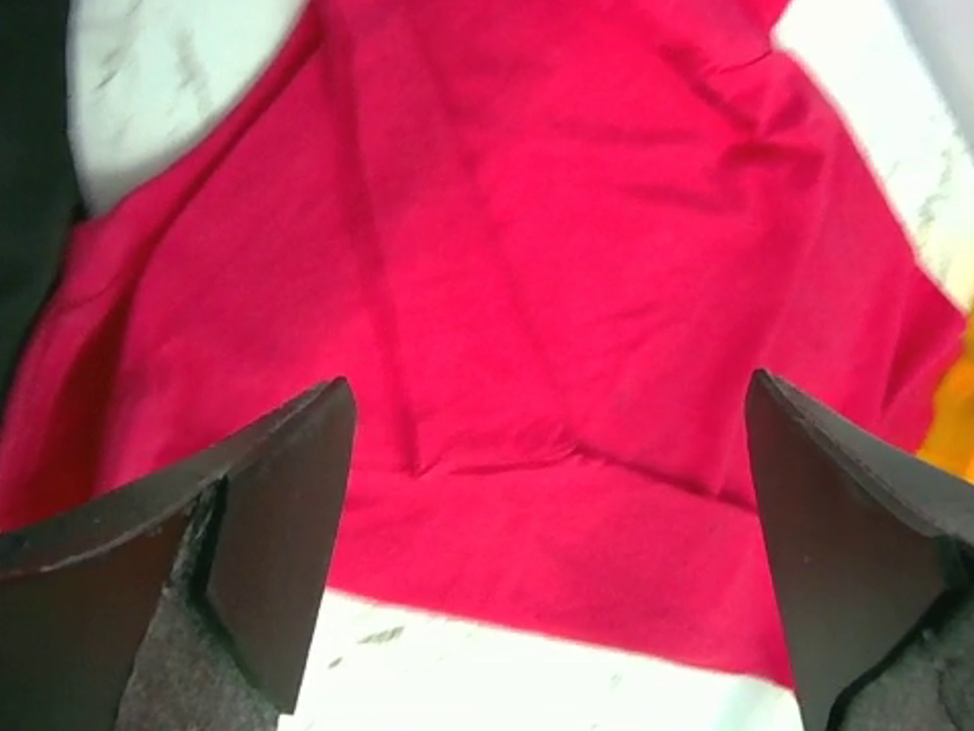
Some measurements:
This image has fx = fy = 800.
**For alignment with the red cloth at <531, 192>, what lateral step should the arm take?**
Left by 0.007 meters

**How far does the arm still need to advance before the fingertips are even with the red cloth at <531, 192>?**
0.152 meters

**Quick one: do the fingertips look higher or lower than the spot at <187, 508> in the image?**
Higher

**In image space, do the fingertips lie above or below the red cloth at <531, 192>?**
Below

